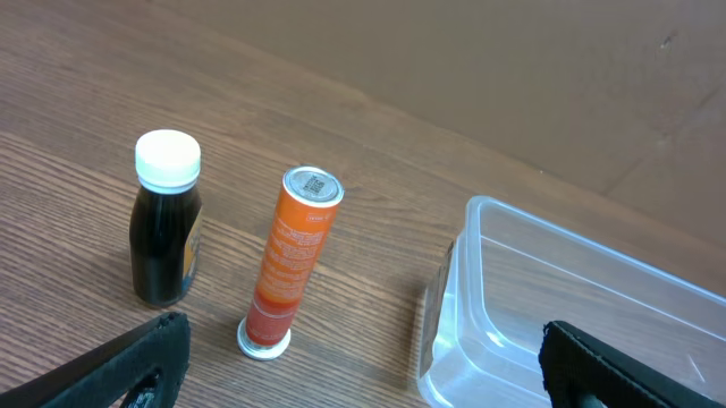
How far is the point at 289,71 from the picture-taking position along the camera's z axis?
1.875ft

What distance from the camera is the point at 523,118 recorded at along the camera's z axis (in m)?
0.579

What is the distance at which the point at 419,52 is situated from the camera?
1.824 ft

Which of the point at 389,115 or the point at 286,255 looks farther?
the point at 389,115

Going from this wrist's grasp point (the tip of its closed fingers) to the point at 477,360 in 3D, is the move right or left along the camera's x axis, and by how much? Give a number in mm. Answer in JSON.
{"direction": "right", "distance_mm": 67}

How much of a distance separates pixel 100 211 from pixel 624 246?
0.624 m

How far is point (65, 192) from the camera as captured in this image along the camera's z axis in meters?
0.276

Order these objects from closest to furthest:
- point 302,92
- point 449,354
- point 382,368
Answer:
point 449,354
point 382,368
point 302,92

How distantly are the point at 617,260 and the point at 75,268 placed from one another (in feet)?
1.318

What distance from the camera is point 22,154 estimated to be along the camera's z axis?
0.288m

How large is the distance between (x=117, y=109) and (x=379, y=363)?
0.350 metres

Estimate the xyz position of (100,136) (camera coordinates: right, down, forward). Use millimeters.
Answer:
(-240, -62, 331)

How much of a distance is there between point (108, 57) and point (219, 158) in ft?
0.702

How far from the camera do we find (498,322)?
0.328 meters

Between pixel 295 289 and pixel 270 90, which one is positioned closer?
pixel 295 289

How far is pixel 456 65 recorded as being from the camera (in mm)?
556

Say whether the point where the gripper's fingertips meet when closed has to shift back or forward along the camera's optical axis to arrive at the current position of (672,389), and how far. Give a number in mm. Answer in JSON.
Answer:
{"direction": "back", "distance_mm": 34}

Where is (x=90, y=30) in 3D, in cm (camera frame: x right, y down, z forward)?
(-34.9, -22.2, 46.2)

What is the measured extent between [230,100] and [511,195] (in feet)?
1.295

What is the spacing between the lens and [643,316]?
1.097 feet

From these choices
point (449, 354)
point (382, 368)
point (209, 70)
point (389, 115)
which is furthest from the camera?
point (389, 115)

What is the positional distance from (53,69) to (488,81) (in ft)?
1.787

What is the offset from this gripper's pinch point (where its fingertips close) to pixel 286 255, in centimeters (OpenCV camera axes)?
(-3.6, -1.0, 7.9)

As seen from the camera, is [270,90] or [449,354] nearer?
[449,354]

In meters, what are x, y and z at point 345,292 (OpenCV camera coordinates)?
(-0.016, 0.071, 0.297)

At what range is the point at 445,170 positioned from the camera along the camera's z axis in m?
0.506

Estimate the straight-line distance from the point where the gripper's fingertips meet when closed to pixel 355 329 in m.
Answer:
0.190
